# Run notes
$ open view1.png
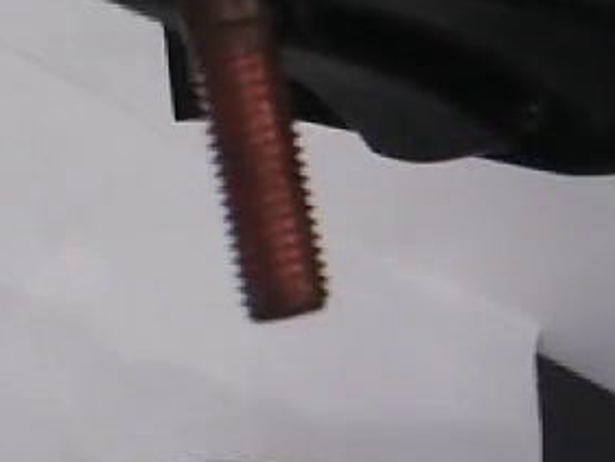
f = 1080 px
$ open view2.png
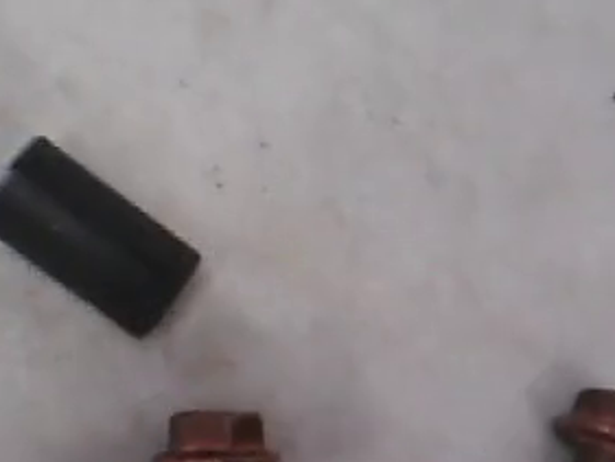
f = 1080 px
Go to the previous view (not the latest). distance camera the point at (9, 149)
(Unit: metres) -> About 0.580 m
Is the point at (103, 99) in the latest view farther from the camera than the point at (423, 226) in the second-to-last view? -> No
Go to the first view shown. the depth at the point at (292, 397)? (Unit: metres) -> About 0.533 m
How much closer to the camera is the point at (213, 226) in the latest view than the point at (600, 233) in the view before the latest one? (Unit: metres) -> 0.507 m
